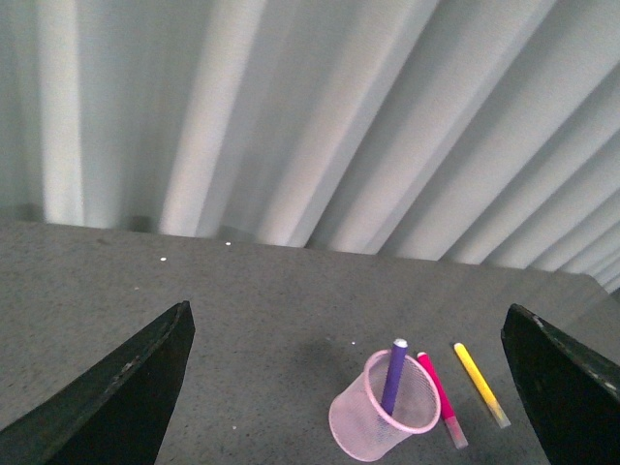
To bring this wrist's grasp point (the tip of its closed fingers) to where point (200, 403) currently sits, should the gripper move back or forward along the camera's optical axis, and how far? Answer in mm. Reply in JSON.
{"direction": "forward", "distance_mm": 308}

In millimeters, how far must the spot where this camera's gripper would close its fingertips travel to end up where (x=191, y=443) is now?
351

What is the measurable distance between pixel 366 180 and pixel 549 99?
299 mm

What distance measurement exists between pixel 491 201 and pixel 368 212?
0.234 meters

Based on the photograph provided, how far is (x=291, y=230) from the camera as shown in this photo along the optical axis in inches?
24.72

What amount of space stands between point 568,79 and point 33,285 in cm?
76.0

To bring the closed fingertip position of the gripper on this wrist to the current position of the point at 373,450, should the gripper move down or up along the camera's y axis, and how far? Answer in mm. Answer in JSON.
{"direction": "down", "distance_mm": 205}

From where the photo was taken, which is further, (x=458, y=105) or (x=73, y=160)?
(x=458, y=105)

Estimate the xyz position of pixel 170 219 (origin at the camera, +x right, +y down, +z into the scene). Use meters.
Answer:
(-0.202, -0.027, 0.560)

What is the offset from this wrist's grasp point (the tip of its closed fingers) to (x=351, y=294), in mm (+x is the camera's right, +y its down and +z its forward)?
(61, 74, 546)

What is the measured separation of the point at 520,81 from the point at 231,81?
0.425 m

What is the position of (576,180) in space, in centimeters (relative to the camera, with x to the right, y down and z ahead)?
(52.6, -11.3, 75.3)

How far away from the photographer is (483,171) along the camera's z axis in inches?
26.11

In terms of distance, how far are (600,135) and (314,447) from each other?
686mm

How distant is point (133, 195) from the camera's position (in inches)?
21.40

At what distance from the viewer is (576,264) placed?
0.985 metres

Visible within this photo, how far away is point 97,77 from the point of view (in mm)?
392

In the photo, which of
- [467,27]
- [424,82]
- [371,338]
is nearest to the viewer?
[467,27]

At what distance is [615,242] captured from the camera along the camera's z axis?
0.941m

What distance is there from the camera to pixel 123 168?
1.633 feet

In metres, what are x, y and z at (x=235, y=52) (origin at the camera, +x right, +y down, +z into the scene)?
(-0.079, -0.198, 0.411)

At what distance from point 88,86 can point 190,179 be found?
0.157 metres

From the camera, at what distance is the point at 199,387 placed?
422mm

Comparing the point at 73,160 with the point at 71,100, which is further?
the point at 73,160

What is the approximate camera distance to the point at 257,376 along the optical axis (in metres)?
0.461

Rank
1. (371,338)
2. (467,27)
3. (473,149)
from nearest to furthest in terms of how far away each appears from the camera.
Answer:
1. (467,27)
2. (371,338)
3. (473,149)
